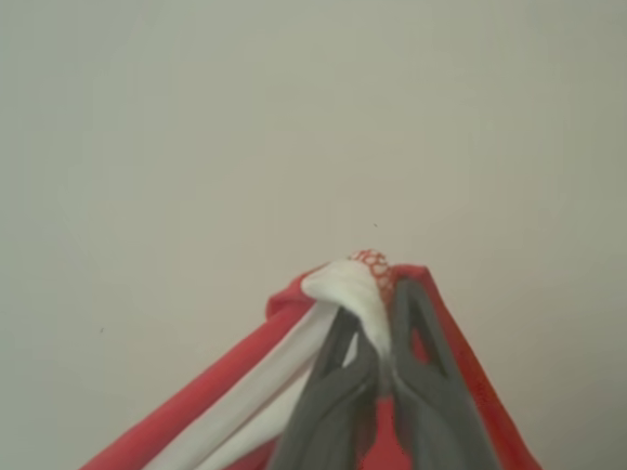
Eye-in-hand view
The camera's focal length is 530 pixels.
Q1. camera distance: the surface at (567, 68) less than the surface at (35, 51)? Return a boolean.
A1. true

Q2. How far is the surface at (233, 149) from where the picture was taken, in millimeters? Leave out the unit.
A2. 365

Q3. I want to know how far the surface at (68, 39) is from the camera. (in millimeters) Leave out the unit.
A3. 362

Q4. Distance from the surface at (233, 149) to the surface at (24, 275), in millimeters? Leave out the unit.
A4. 180

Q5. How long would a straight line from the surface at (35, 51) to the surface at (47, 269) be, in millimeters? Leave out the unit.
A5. 144

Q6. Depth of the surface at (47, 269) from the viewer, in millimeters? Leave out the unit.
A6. 405

